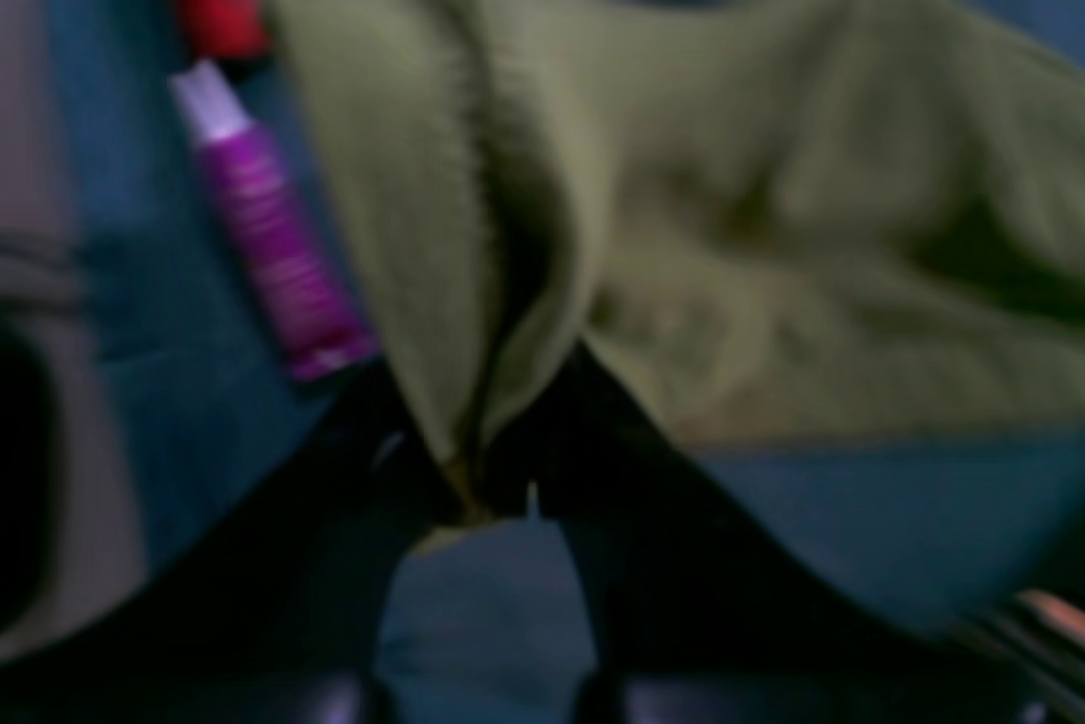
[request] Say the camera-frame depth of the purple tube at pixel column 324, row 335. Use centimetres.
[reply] 15.8
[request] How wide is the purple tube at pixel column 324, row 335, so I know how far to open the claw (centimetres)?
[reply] 1.9
